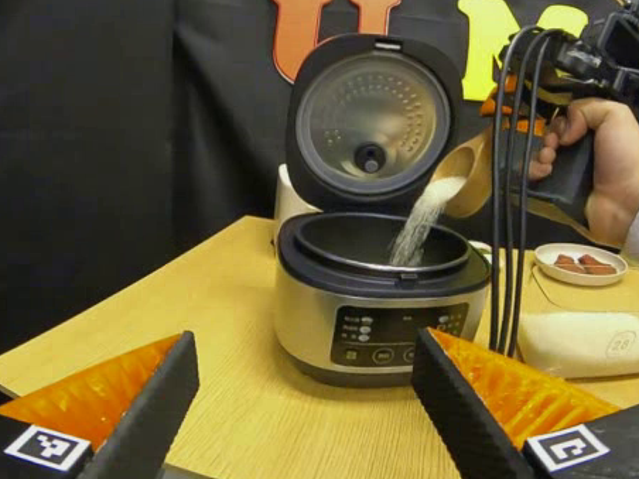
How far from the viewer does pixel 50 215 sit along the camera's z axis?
2.619 feet

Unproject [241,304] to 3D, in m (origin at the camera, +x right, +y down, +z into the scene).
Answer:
(-0.101, 0.099, 0.579)

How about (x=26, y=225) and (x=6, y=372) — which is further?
(x=26, y=225)

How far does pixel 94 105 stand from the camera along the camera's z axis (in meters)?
0.80

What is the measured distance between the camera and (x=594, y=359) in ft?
1.35

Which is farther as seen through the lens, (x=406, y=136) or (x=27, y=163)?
(x=27, y=163)

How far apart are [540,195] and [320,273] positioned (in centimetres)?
19.3

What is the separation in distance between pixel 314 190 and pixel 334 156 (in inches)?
2.03

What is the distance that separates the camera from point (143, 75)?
0.87 m

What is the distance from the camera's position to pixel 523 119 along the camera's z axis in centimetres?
28.4

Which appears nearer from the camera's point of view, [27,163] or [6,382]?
[6,382]

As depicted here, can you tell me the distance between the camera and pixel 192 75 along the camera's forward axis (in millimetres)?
954

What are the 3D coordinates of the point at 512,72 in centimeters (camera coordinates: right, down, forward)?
(14.5, -13.4, 29.0)

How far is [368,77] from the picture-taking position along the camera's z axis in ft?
1.54

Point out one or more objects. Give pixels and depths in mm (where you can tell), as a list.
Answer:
- spoon [467, 167]
- silver rice cooker [380, 317]: 370 mm

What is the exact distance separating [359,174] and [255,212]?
57.5 centimetres

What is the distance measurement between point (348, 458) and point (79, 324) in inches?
12.68

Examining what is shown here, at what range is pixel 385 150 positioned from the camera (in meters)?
0.53
